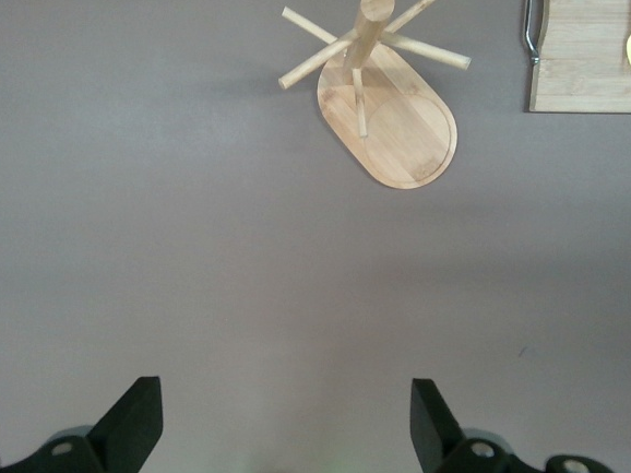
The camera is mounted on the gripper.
| nearer the camera, the spot at pixel (x=454, y=450) or the spot at pixel (x=366, y=252) | spot at pixel (x=454, y=450) |
| sensor-to-spot at pixel (x=235, y=50) distance (cm) | 57.9 |
| range to the spot at pixel (x=206, y=196) (cm) | 61.5 |
| the spot at pixel (x=317, y=99) distance from viewpoint (cm) | 59.0 |
| the spot at pixel (x=165, y=225) camera range (cm) | 62.4 |
| estimated depth of the spot at pixel (x=318, y=243) (cm) | 62.6 |
